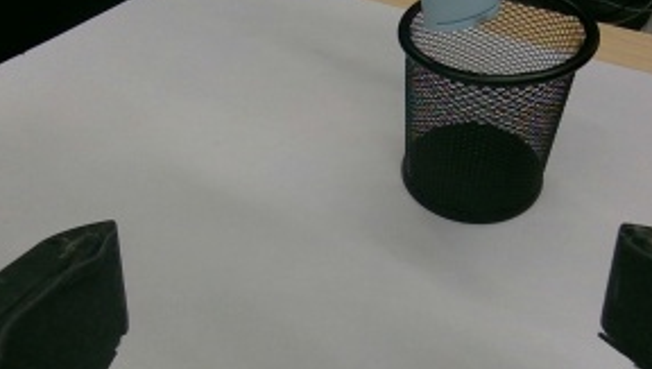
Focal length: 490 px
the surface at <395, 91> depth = 0.368 metres
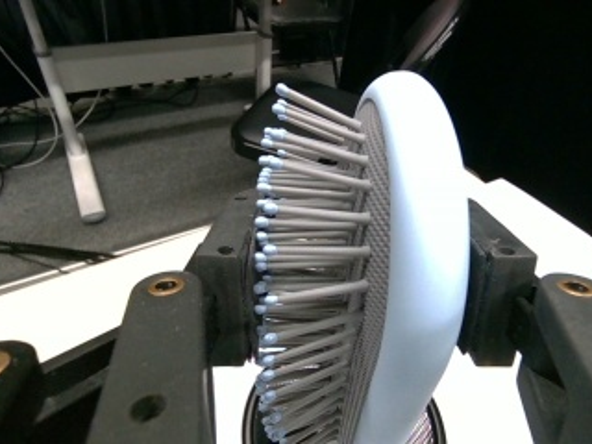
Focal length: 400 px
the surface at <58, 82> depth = 1.300 metres
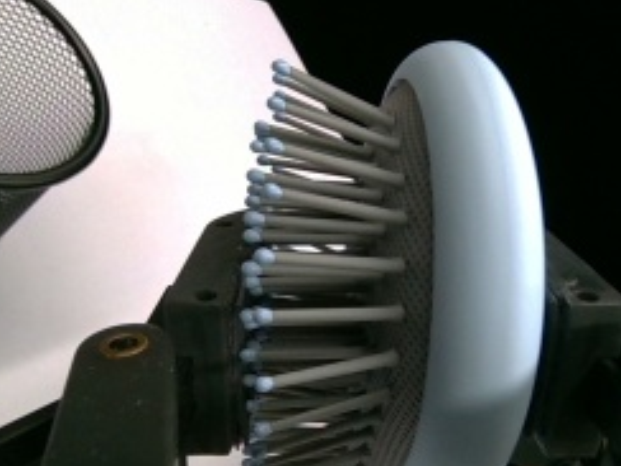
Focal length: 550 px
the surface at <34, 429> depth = 0.073 metres
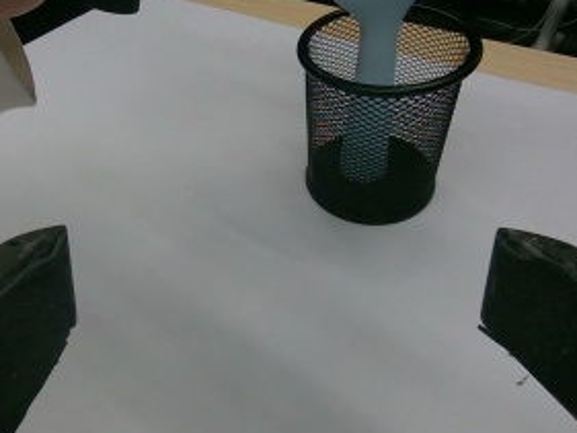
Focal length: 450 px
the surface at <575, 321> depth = 0.073 metres
